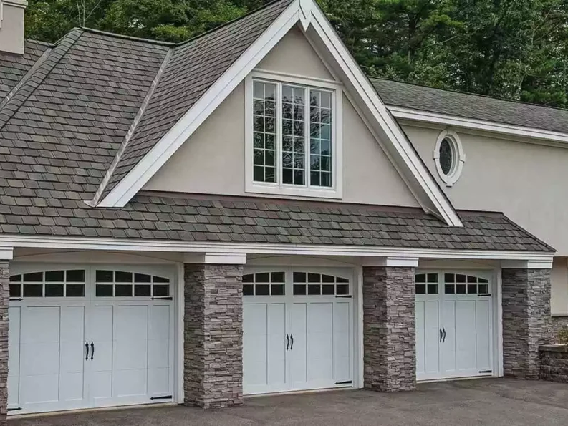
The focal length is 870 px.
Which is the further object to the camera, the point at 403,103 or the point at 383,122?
the point at 403,103

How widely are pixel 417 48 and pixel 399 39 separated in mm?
1146

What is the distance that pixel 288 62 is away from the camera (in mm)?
15445

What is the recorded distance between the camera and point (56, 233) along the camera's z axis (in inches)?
482

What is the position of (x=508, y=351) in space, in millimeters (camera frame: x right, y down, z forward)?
(4781, 2954, 18545)

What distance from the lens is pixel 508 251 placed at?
17.7m

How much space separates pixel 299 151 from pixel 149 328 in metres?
4.11

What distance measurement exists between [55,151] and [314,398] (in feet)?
20.0

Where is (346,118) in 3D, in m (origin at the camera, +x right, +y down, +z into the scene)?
(1.14, -1.74, 16.03)

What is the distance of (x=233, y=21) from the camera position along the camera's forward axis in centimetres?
1698

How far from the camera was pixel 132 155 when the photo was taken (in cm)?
1392

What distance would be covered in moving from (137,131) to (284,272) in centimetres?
366

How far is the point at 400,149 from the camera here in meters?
16.2

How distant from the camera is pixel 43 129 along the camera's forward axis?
552 inches

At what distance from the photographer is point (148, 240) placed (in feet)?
42.8

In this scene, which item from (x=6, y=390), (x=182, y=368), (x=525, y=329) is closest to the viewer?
(x=6, y=390)

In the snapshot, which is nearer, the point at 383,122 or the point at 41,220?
the point at 41,220

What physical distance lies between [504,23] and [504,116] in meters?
13.4

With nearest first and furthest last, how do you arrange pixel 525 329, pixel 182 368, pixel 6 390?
1. pixel 6 390
2. pixel 182 368
3. pixel 525 329

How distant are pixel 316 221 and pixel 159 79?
4290 millimetres

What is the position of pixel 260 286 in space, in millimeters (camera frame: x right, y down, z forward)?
(-422, 1318, 15594)

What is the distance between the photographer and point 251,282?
15.5 meters

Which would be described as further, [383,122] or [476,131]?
[476,131]
